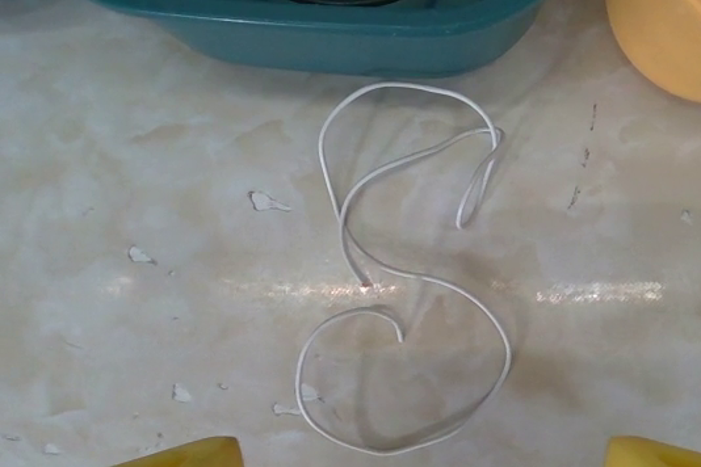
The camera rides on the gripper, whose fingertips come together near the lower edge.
For a straight-on approach to the orange tub at pixel column 684, row 40, what lateral and vertical repositioning does the gripper need first? Roughly is fine.
=> 7 centimeters right, 7 centimeters up
What is the projected distance from the fingertips to the orange tub at pixel column 684, row 40 along the approach direction? Roughly is fine.
=> ~8 centimeters
